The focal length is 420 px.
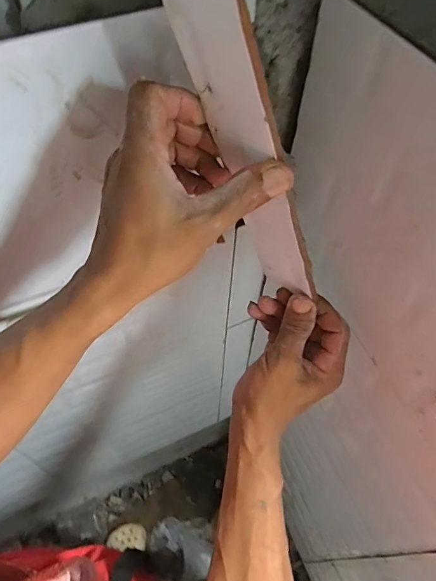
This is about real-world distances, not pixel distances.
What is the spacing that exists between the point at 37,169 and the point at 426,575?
55.0 centimetres

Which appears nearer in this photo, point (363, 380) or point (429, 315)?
point (429, 315)

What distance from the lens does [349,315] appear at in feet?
1.404

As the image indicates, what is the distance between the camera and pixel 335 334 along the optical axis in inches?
14.54

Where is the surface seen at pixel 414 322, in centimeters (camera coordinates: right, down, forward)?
(15.3, 2.5, 34.4)

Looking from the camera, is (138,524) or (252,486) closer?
(252,486)

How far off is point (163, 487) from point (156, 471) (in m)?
0.056

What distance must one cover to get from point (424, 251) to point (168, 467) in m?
1.221

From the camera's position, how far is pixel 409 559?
48.2 centimetres

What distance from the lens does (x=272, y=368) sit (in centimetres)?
36.0

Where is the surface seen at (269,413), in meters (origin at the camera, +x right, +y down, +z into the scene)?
(0.043, 0.104, 0.361)

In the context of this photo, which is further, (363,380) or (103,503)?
(103,503)

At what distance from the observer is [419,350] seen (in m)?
0.349

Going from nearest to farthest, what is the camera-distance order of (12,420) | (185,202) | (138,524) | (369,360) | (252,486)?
(185,202) < (12,420) < (252,486) < (369,360) < (138,524)

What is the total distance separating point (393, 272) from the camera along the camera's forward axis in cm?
34.9

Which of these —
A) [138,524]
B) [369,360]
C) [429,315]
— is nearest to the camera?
[429,315]

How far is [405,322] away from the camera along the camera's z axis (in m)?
0.354

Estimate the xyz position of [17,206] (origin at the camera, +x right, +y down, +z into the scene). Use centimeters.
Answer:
(-17.0, -7.2, 34.7)

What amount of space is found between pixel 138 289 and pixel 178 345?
45.1 cm

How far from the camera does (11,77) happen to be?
0.266 metres

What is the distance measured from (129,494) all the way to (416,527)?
1056 millimetres

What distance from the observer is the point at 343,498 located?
0.603m

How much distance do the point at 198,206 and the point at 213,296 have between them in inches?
14.21
